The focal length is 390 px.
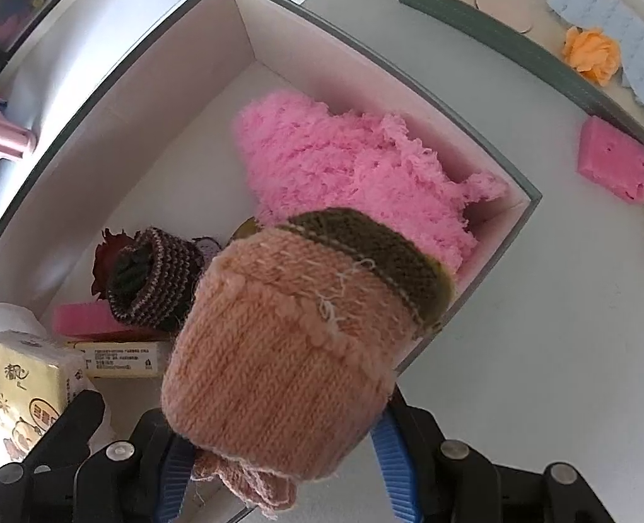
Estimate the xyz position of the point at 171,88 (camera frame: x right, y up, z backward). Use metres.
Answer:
(-0.089, 0.107, -0.208)

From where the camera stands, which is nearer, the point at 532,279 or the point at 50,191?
the point at 50,191

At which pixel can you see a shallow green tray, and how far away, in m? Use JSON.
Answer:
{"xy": [479, 19], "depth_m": 0.231}

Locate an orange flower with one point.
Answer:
[592, 53]

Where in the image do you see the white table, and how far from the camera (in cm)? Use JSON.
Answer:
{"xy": [548, 353], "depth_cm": 23.2}

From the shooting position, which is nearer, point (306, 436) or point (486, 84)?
point (306, 436)

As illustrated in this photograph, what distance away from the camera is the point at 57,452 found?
10.0 cm

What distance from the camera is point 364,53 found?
0.527 feet

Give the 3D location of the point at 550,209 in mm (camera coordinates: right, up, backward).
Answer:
(163, 38, -241)

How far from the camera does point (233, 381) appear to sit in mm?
77

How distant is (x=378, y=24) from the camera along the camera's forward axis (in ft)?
0.850

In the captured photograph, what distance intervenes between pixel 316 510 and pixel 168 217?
22.9cm

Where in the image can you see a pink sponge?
[614,161]

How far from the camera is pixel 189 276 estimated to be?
18.5 cm

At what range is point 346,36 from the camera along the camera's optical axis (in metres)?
0.159

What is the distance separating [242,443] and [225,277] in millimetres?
36

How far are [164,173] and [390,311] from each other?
22.0cm

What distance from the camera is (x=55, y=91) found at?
87.9 cm

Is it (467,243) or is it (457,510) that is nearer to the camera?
(457,510)

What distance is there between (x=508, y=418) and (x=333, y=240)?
21.8cm

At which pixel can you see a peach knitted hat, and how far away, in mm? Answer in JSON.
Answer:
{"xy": [289, 353], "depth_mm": 78}

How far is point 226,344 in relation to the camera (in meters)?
0.078
